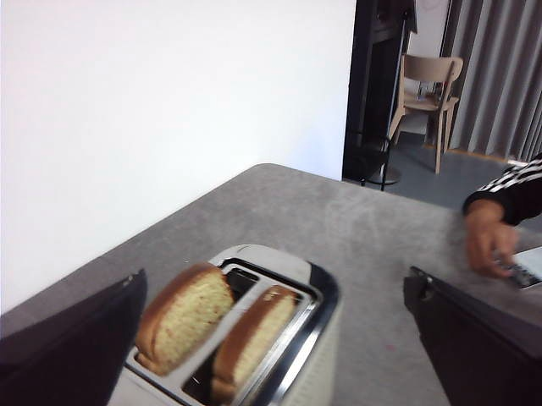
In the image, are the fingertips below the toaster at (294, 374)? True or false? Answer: False.
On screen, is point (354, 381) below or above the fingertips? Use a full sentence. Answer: In the photo, point (354, 381) is below the fingertips.
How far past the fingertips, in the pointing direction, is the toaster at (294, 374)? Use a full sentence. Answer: Along the gripper's pointing direction, the toaster at (294, 374) lies ahead of the fingertips by 13.0 centimeters.
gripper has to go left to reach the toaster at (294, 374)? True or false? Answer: false
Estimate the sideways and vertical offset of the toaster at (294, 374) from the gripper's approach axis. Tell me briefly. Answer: Go 1.4 centimeters right and 16.9 centimeters down.
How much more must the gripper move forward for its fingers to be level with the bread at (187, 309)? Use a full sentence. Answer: Only counting the approach direction, the bread at (187, 309) is forward of the fingertip plane by 17.5 centimeters.
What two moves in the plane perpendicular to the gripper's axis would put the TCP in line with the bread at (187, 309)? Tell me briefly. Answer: Move the gripper 8.0 centimeters left and 13.8 centimeters down.
